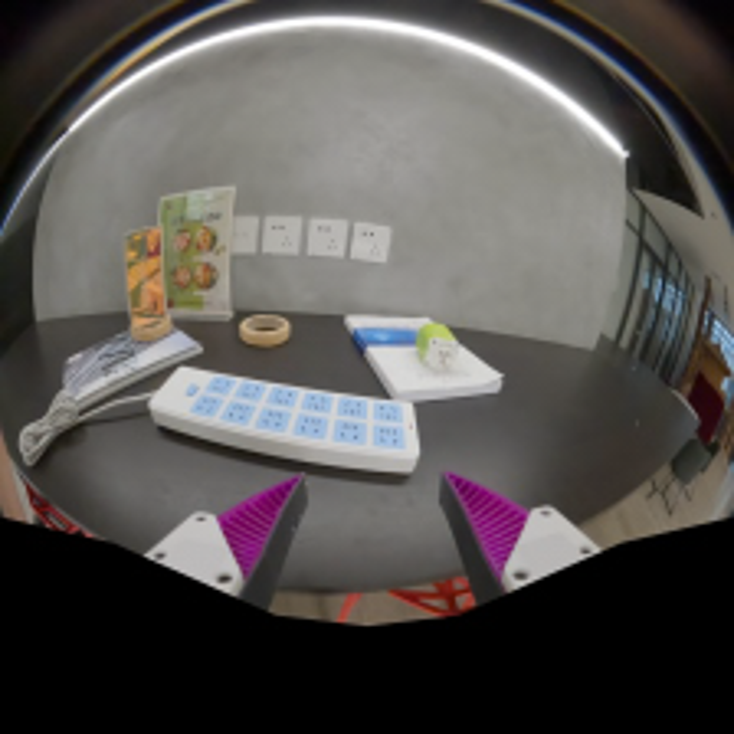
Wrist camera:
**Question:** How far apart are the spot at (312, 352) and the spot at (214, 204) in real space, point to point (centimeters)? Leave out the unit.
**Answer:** 39.8

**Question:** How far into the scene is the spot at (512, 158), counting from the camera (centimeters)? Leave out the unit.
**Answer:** 53.6

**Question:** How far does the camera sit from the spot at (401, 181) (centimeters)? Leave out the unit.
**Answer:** 55.8

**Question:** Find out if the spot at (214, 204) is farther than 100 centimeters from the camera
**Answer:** no

